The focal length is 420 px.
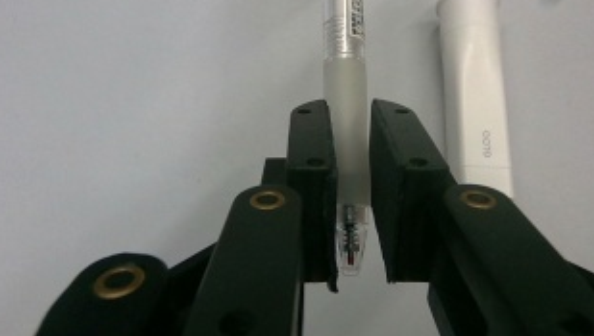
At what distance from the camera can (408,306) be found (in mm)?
152

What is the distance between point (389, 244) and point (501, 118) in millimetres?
92

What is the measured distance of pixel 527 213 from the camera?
0.526ft

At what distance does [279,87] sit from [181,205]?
0.07 m

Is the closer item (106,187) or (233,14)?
(106,187)

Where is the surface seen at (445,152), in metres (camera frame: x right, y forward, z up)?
(0.061, 0.169, 0.006)

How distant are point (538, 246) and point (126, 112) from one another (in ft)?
0.55

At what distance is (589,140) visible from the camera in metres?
0.17

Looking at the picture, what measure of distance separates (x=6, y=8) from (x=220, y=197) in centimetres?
14.3

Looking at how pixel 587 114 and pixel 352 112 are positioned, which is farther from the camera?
pixel 587 114

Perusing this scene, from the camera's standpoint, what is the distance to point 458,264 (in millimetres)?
70

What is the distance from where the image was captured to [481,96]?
0.15 metres

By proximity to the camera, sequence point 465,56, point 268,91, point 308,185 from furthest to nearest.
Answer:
point 268,91
point 465,56
point 308,185

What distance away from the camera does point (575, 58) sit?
7.07 inches

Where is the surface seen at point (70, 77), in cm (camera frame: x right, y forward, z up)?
(-10.0, 18.8, 4.0)

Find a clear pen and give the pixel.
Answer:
[347,12]

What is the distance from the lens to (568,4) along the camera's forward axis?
0.19m

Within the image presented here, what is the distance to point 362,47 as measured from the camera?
97 millimetres
